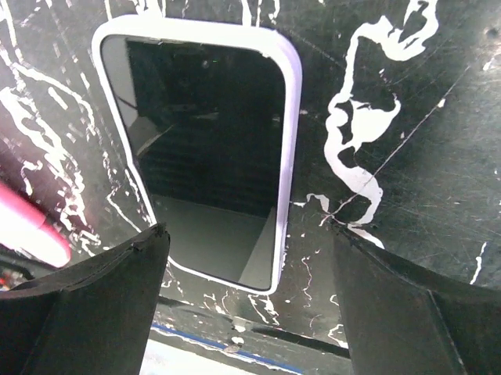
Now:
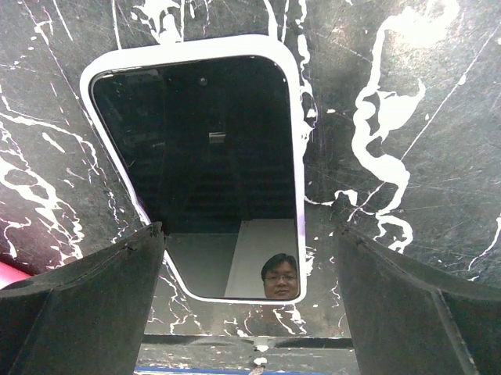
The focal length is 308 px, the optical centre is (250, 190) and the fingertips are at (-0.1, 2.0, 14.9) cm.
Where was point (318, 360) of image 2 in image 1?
[291, 354]
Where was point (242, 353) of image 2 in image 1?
[221, 328]
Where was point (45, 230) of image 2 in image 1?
[53, 177]
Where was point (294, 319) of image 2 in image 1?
[268, 309]
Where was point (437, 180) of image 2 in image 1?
[412, 203]
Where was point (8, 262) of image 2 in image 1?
[24, 196]
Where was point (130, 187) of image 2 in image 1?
[129, 154]
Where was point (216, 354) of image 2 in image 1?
[198, 323]
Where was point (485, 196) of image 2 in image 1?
[464, 231]
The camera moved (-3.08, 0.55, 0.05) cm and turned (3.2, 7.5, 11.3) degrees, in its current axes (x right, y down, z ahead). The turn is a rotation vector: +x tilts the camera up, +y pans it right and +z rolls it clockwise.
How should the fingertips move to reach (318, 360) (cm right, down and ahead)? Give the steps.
In image 1: (291, 354)
Lens distortion: small
Without the rotation = (291, 354) rotated by (-3.2, -7.5, -11.3) degrees = (285, 366)
Disparity in x = 285 - 318 = -33 px
Pixels from centre = 285 - 250 = 35 px
Depth = (focal length * move right - pixels from centre * move ahead) / disparity = (308 * (-3.08) - 35 * 0.05) / (-33) = (-948.64 - 1.75) / (-33) = -950.39 / (-33) = 28.8 cm
Right of the camera: about 6.4 cm
Down from the camera: about 16.1 cm
Offset = (right, down, depth) - fingertips = (6.4, 16.1, 28.8) - (-0.1, 2.0, 14.9) = (6.5, 14.1, 13.9) cm
Would closing now pinch that exact spot? no
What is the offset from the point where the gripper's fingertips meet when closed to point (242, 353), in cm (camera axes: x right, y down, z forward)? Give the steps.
In image 1: (221, 328)
Lens distortion: small
Without the rotation = (221, 328) rotated by (-3.2, -7.5, -11.3) degrees = (209, 359)
Disparity in x = 209 - 242 = -33 px
Pixels from centre = 209 - 250 = -41 px
Depth = (focal length * move right - pixels from centre * move ahead) / disparity = (308 * (-3.08) - (-41) * 0.05) / (-33) = (-948.64 - (-2.05)) / (-33) = -946.59 / (-33) = 28.7 cm
Right of the camera: about -0.8 cm
Down from the camera: about 15.4 cm
Offset = (right, down, depth) - fingertips = (-0.8, 15.4, 28.7) - (-0.1, 2.0, 14.9) = (-0.7, 13.4, 13.8) cm
Would closing now pinch that exact spot? no
